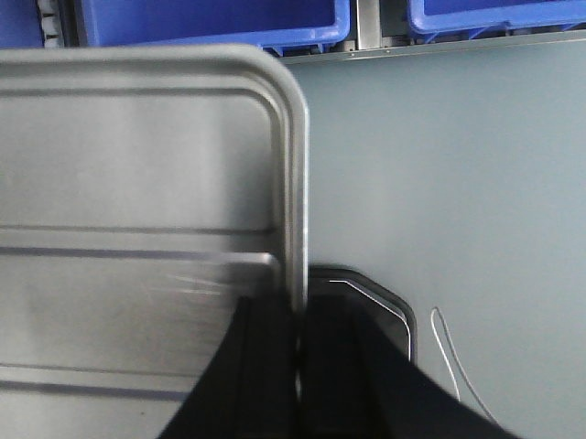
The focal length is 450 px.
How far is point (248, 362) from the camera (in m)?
0.09
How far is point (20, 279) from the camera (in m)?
0.13
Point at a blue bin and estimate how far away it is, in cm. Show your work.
Location: (123, 27)
Edge pixels: (84, 27), (349, 27)
Size in pixels = 349 - 84 = 265 px
Actual size ≈ 34.5 cm
Distance from the camera = focal length * actual size / size in pixels = 450 * 34.5 / 265 = 58.6 cm
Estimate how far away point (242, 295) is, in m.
0.12
